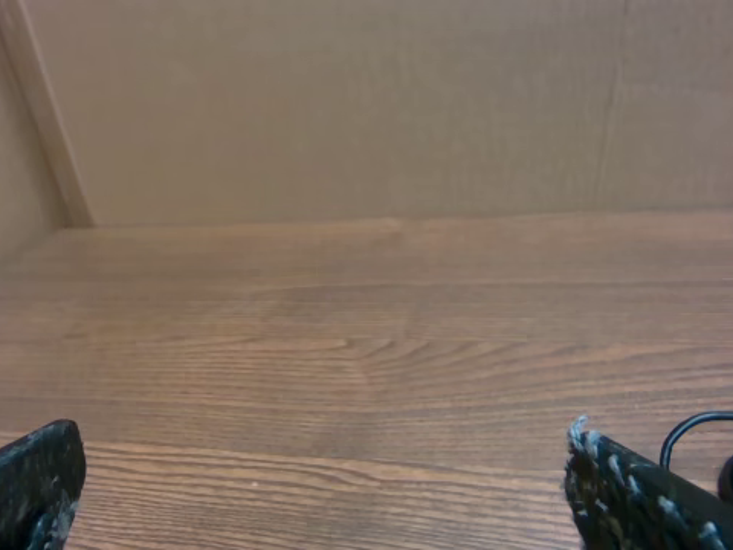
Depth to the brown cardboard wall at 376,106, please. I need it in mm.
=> 557 mm.
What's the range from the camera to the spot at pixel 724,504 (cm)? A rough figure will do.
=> 7 cm.
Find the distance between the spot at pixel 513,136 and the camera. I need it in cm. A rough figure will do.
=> 56 cm.
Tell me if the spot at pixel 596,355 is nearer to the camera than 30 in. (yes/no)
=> Yes.
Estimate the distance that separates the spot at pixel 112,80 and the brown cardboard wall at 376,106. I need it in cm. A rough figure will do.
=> 32 cm.
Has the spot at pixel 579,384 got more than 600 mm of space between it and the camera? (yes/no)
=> No.
